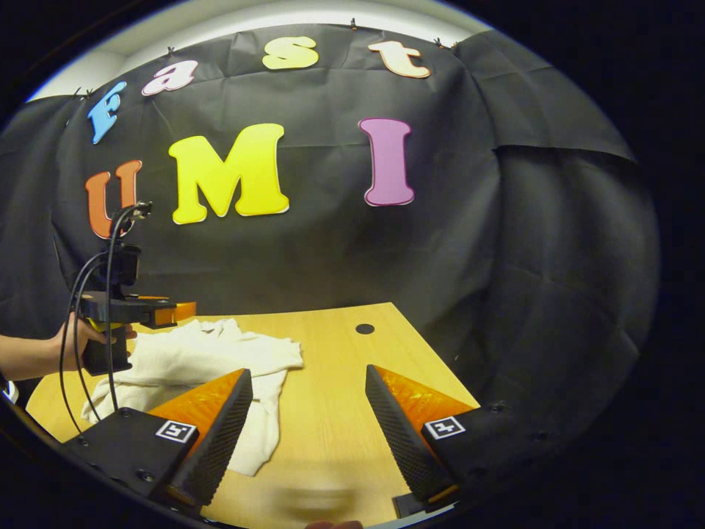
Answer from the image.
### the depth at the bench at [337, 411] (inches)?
about 13.8 inches

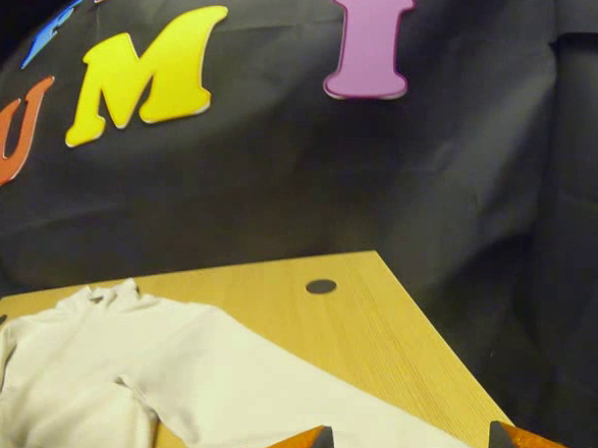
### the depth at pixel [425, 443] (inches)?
about 7.7 inches

